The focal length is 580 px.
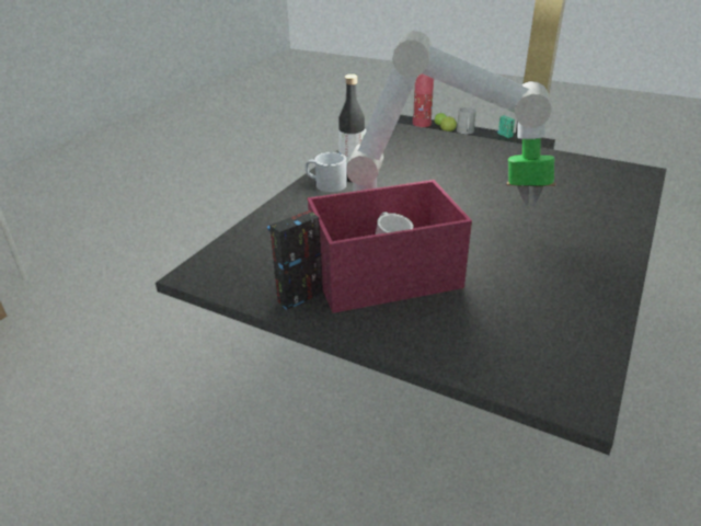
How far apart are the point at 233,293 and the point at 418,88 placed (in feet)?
5.63

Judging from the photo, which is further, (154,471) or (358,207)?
(154,471)

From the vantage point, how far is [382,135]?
1.35 metres

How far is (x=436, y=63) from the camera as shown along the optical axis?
4.072ft

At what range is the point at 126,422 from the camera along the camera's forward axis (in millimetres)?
2040

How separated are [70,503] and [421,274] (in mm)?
1355

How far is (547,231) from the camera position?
1.47 metres

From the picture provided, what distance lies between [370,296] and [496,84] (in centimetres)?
53.7

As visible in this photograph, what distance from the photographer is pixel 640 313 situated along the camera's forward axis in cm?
249.5

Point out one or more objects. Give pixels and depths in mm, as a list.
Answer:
- box (297, 259): 1175 mm
- bottle (351, 121): 1619 mm
- mug (329, 173): 1641 mm

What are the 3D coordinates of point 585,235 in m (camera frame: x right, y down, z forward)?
(0.589, -0.070, 1.453)

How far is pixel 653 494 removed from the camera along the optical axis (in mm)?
1772

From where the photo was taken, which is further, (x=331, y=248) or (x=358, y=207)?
(x=358, y=207)

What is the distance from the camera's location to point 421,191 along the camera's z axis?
1.34 meters

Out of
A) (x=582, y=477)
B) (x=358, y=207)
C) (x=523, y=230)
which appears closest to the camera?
(x=358, y=207)

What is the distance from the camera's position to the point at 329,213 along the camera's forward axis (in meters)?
1.30

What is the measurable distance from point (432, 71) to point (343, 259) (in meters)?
0.46

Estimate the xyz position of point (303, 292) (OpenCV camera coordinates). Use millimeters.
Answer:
(-99, 62, 1228)
